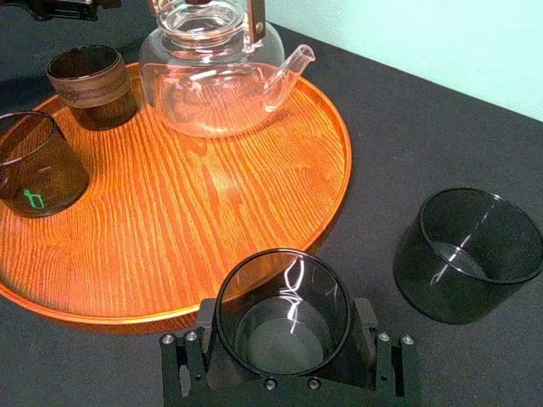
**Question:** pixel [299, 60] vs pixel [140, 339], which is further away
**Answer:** pixel [299, 60]

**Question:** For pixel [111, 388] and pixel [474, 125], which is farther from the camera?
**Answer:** pixel [474, 125]

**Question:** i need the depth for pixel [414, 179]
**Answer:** 11.3in

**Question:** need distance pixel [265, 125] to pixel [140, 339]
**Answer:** 8.8in

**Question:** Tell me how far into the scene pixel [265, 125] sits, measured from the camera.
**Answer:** 13.3in

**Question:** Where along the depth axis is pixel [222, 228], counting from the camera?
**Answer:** 10.1in

